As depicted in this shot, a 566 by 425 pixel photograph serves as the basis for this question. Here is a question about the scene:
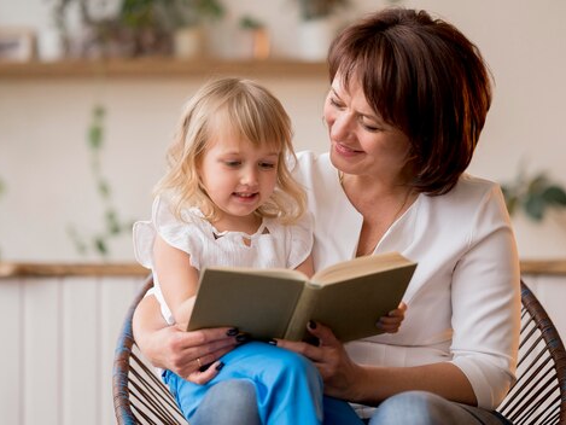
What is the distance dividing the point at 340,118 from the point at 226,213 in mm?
251

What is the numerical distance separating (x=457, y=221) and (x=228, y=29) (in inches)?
78.2

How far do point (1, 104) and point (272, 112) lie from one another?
2.16 metres

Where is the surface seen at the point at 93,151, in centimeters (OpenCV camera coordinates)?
(-66, -21, 358)

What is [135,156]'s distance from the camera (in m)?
3.59

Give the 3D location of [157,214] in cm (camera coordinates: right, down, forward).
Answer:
(-21, 0, 173)

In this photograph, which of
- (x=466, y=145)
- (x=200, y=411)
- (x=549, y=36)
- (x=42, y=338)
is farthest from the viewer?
(x=549, y=36)

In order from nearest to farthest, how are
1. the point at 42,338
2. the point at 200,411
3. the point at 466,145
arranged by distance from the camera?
the point at 200,411
the point at 466,145
the point at 42,338

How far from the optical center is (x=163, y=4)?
356 centimetres

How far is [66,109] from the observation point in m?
3.60

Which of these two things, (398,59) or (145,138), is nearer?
(398,59)

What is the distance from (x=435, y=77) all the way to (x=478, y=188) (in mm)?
245

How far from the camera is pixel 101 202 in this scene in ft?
11.8

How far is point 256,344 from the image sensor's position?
1498 millimetres

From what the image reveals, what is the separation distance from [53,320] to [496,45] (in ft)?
5.86

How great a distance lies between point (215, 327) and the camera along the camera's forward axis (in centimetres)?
150

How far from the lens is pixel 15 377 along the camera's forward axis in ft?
9.50

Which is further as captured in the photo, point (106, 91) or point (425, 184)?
point (106, 91)

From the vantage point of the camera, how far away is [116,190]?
3593 millimetres

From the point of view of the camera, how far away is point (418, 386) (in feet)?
5.36

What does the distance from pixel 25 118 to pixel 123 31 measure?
1.52ft

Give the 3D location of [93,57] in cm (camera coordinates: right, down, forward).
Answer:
(-65, -53, 352)

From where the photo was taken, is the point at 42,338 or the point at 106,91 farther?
the point at 106,91
